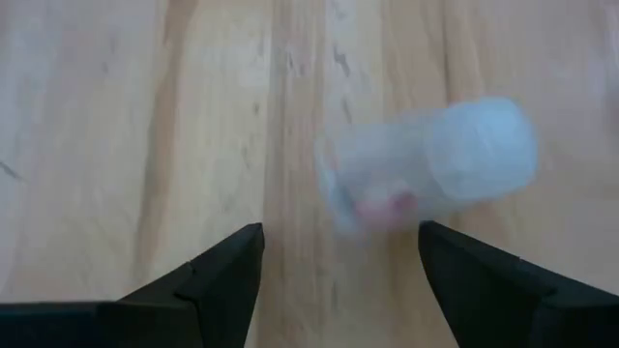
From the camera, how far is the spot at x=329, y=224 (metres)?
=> About 0.118 metres from the camera.
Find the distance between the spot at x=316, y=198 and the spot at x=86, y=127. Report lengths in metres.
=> That's roughly 0.099 metres.
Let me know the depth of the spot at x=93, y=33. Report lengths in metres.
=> Maybe 0.135 metres.
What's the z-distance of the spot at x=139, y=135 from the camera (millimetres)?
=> Approximately 126 millimetres.
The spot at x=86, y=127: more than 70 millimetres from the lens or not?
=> Yes.
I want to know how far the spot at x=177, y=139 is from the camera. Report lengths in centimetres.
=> 12.5 centimetres or so.
